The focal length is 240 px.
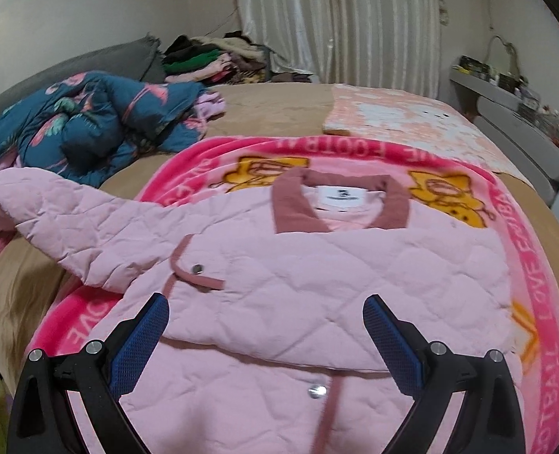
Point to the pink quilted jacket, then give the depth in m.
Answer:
(306, 286), 0.243 m

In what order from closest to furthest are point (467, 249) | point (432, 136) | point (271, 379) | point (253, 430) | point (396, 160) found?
point (253, 430)
point (271, 379)
point (467, 249)
point (396, 160)
point (432, 136)

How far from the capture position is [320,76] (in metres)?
2.157

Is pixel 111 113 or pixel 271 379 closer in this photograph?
pixel 271 379

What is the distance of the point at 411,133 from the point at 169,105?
2.705 ft

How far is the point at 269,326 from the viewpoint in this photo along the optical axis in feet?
0.690

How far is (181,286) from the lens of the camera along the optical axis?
0.844ft

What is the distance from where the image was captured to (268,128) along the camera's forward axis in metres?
0.772

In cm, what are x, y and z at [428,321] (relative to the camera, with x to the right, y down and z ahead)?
(15.6, 9.6, 20.0)

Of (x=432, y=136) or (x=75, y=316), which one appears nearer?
(x=75, y=316)

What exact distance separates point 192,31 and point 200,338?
3.048m

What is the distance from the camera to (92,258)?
0.286 meters

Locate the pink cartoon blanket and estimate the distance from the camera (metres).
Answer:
(205, 157), 0.591 metres

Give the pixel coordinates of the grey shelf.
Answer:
(498,95)

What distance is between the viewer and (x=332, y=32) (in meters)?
1.778

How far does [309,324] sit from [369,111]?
942mm

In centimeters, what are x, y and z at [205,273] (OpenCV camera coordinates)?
(-8.5, 5.4, 26.7)

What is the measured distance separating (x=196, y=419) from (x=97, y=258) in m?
0.276

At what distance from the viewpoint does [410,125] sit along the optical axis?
0.754m

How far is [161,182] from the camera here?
527 millimetres
